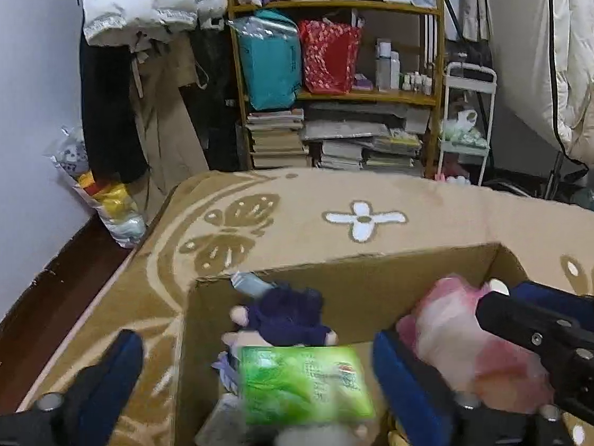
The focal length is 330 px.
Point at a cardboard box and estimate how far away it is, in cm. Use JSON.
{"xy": [367, 292], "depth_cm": 22.6}
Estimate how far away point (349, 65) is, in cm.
90.7
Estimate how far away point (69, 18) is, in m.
0.812
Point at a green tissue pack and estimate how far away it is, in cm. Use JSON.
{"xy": [290, 385], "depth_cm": 17.0}
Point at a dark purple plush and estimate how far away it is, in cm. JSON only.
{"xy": [284, 316], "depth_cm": 19.5}
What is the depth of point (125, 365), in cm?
9.2
